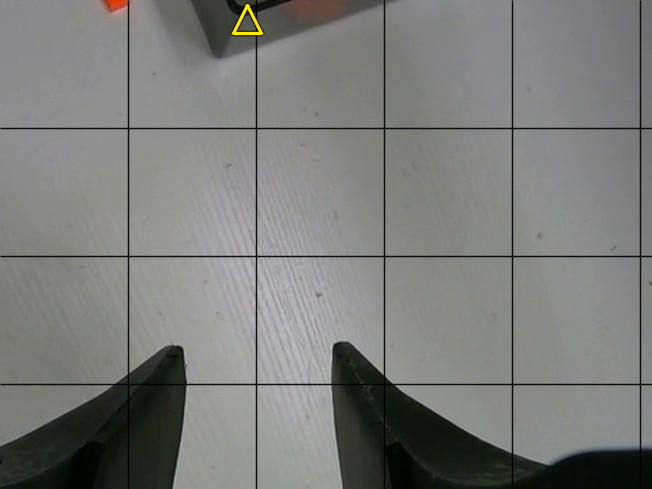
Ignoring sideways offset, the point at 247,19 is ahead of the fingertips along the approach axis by seventeen centimetres.
